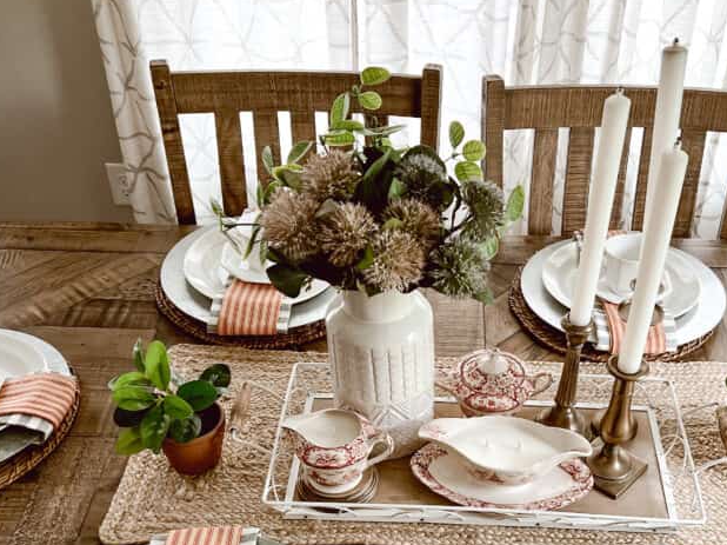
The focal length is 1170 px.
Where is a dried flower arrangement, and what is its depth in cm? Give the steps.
Location: (377, 210)
Edges: (215, 205), (519, 214)
Span in pixels = sqrt((519 - 215)^2 + (214 - 205)^2) = 304 px
Actual span: about 32.3 cm
Depth = focal length * actual span / span in pixels = 1170 * 32.3 / 304 = 124.3 cm
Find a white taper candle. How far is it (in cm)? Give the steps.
Location: (599, 204)
Edges: (579, 325), (618, 91)
Span in pixels = sqrt((618 - 579)^2 + (325 - 91)^2) = 237 px
Actual span: about 25.5 cm
Depth = focal length * actual span / span in pixels = 1170 * 25.5 / 237 = 125.9 cm
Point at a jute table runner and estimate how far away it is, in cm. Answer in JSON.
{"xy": [244, 470], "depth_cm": 144.7}
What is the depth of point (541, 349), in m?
1.654
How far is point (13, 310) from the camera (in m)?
1.679
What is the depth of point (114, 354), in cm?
161.4
